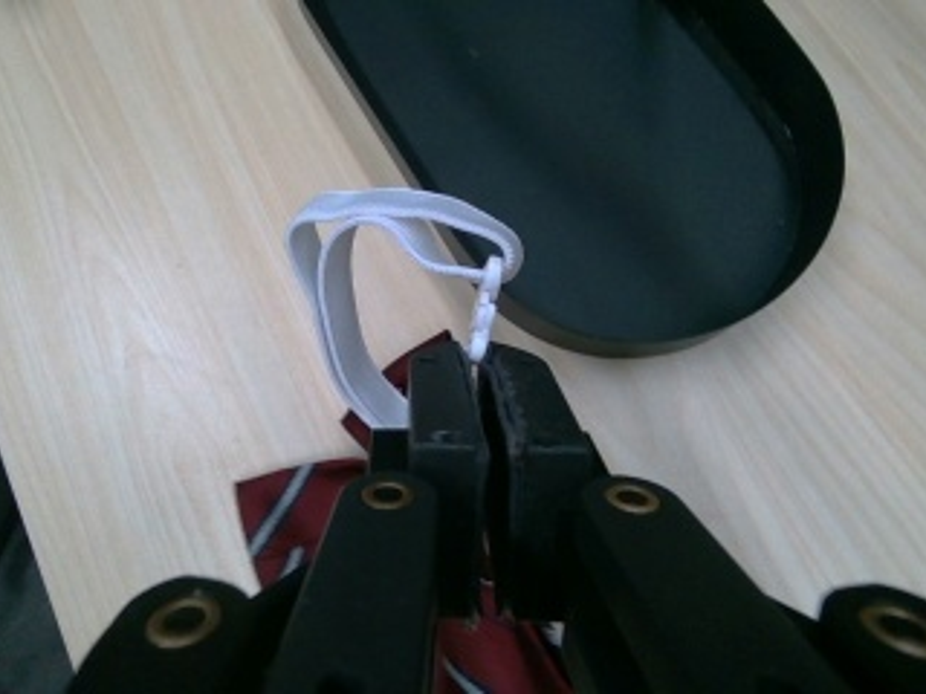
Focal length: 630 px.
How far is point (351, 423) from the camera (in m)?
0.26
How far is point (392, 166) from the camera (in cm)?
28.0
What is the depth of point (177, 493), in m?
0.26
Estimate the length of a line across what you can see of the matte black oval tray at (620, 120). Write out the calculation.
Actual size ≈ 16.7 cm
Edges: (415, 177), (840, 177)
Size in the image = 840 - 415 = 425 px
